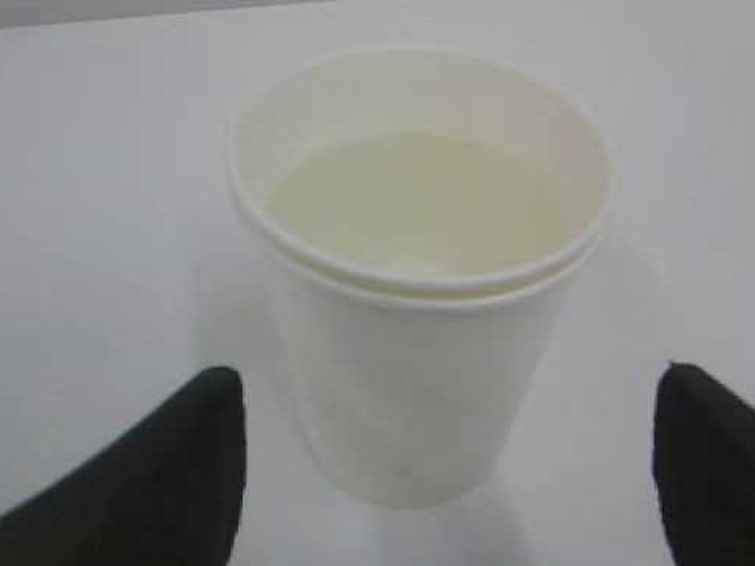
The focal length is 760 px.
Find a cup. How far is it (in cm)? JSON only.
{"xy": [410, 359], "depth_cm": 14.2}
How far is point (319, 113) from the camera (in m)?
0.17
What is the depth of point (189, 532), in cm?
9.4
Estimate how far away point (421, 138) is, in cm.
18.0
